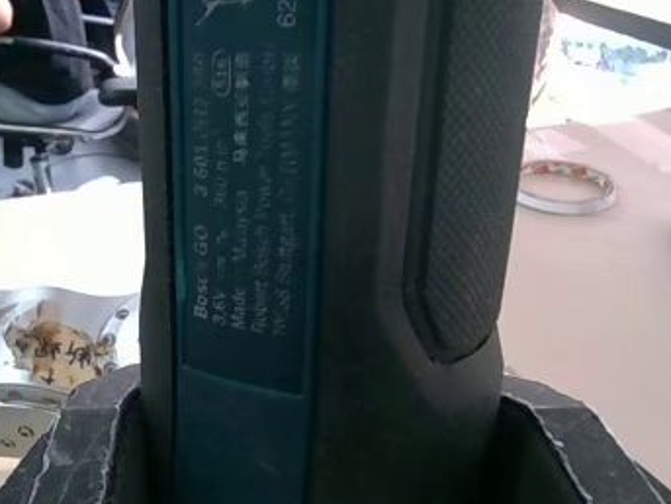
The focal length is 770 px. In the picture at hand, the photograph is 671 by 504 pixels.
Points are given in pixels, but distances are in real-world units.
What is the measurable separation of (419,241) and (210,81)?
22 mm

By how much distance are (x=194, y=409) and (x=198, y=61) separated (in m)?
0.031

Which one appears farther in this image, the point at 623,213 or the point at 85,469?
the point at 623,213

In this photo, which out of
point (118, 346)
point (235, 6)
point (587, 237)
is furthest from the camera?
point (587, 237)

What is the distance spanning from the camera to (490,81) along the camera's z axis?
6.5cm

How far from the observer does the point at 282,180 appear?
0.205 feet

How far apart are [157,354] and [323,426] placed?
0.017m

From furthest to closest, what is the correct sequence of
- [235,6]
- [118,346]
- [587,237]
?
[587,237]
[118,346]
[235,6]

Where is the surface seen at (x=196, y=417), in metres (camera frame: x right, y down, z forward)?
(-0.013, 0.016, 0.071)

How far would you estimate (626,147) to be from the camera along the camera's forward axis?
2.447 feet

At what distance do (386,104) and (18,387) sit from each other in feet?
0.787

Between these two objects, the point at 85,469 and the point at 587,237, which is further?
the point at 587,237

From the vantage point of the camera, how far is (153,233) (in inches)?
2.70

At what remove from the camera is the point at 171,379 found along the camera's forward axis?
0.234ft

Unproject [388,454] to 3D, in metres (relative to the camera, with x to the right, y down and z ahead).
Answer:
(0.005, 0.018, 0.070)

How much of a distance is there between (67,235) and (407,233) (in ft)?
1.799

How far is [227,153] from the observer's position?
6.3cm

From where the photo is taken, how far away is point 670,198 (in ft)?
2.136

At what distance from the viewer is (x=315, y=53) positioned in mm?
60

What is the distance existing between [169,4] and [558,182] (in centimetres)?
64.3

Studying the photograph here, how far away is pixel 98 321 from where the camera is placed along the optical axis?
11.20 inches

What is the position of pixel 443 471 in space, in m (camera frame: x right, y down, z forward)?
(0.010, 0.021, 0.074)

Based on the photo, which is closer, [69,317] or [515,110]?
[515,110]
